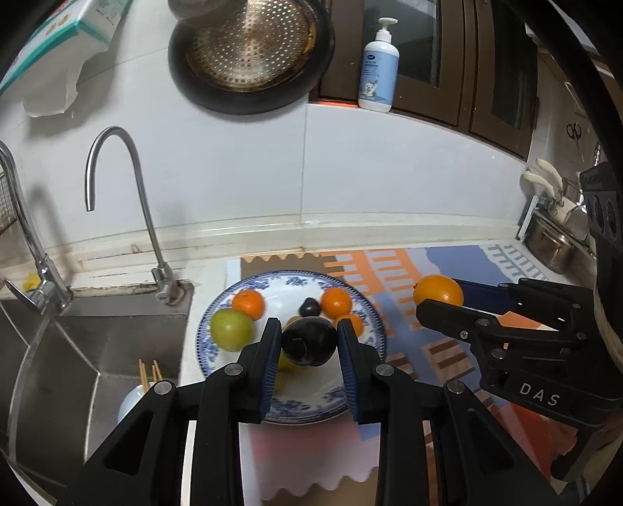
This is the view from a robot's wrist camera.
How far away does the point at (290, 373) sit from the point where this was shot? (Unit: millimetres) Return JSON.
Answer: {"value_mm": 227}
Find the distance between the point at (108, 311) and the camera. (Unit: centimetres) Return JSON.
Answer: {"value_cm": 28.3}
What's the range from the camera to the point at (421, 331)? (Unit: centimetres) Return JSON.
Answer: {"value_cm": 28.1}
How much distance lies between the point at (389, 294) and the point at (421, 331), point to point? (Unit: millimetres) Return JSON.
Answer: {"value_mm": 78}
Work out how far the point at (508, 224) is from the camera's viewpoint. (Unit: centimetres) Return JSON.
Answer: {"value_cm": 52.9}
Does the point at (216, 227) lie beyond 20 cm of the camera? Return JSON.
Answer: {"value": true}
